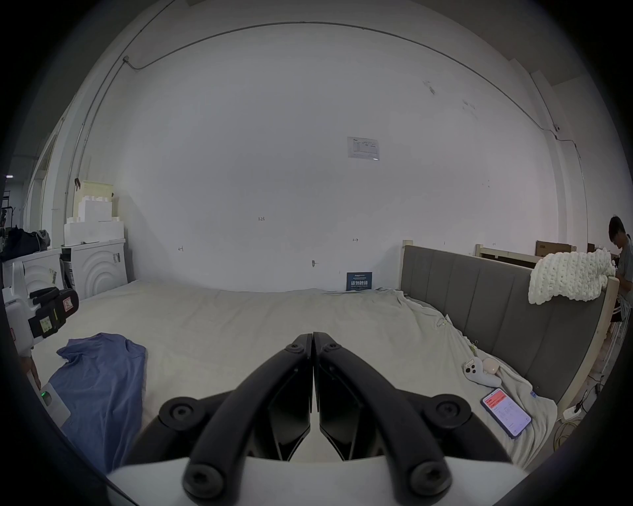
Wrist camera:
Input: Tell me how far into the scene the point at (451, 115) sits, measured from the camera.
Output: It's about 1.124 metres away.
Input: Tell me how far into the scene the point at (350, 110) sits, measured from the camera.
Output: It's about 1.099 metres away.
Input: Tell me how far into the scene the point at (360, 200) sits, measured from the camera.
Output: It's about 1.191 metres away.
Input: Tell me how far into the scene the point at (345, 287) sits, measured from the camera.
Output: It's about 1.255 metres away.
Input: Tell me how far into the scene the point at (256, 149) sits, measured from the camera.
Output: It's about 1.104 metres away.
Input: Tell me how far into the scene the point at (358, 108) sits, measured from the camera.
Output: It's about 1.099 metres away.
Input: What's the spatial distance between the point at (350, 110) and the point at (451, 115)?
Output: That's roughly 1.038 metres.
Input: How far away does the point at (342, 103) sit from the point where this was shot?
Output: I'd say 1.088 metres.
